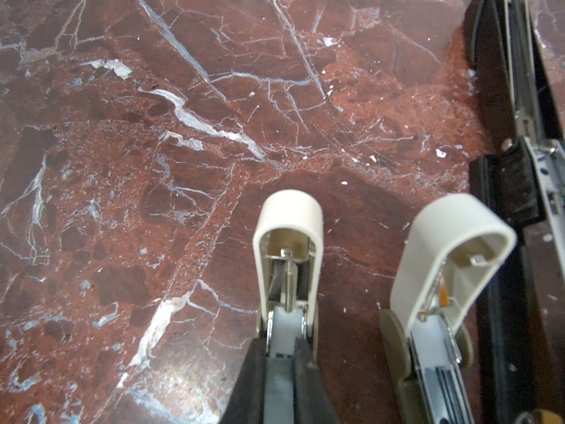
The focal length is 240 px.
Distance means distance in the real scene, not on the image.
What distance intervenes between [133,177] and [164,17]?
0.164 m

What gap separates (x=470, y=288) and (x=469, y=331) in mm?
53

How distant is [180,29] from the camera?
0.720ft

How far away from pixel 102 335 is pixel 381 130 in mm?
208

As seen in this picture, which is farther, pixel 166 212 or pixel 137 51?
pixel 137 51

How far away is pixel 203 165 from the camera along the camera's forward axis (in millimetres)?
165

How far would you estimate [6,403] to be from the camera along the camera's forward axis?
121 mm

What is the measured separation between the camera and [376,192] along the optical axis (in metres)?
0.150

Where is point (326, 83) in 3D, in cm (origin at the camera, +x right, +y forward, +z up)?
(3.3, 18.4, 9.1)

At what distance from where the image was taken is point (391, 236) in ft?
0.459

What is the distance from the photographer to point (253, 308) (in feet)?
0.427

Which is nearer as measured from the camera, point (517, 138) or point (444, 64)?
point (517, 138)

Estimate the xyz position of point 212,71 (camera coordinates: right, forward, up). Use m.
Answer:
(-0.058, 0.197, 0.109)

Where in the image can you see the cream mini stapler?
(288, 227)

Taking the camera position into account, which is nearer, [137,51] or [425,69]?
[425,69]

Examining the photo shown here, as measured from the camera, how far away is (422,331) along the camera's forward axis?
10.1 centimetres

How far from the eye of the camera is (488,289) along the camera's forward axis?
120mm

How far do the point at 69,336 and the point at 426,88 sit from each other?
0.896ft
